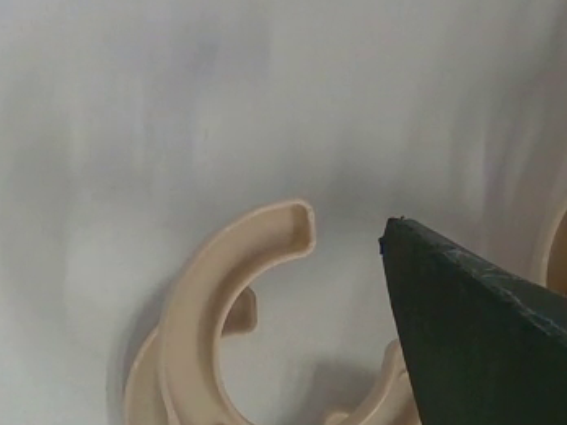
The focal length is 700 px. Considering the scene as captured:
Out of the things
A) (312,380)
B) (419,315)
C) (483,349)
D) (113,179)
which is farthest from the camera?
(312,380)

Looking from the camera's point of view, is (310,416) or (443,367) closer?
(443,367)

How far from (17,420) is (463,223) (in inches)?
6.42

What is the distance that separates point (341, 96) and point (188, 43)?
5.5 centimetres

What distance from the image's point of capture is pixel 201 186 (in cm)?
23.0

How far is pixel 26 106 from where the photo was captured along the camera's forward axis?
8.44 inches

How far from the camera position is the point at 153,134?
0.738 ft

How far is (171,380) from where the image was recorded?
0.180m

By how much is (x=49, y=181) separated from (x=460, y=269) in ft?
0.474

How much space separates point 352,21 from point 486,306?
0.502ft

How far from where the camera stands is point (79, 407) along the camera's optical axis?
22.5cm

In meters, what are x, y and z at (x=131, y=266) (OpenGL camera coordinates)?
(-0.050, -0.017, -0.226)

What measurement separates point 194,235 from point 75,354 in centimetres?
5.4

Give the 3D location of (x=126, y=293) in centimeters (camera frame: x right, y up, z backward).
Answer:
(-5.2, -2.6, -22.6)

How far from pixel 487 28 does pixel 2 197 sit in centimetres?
17.5

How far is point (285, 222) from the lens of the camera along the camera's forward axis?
0.616 ft

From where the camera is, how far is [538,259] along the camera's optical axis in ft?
0.779

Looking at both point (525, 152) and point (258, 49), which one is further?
point (525, 152)

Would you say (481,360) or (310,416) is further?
(310,416)

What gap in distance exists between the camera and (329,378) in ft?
0.803

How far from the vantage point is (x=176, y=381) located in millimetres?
181

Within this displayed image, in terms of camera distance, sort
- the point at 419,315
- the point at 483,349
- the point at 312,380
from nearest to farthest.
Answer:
the point at 483,349 < the point at 419,315 < the point at 312,380

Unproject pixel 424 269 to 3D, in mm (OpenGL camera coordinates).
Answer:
(25, -10, -133)
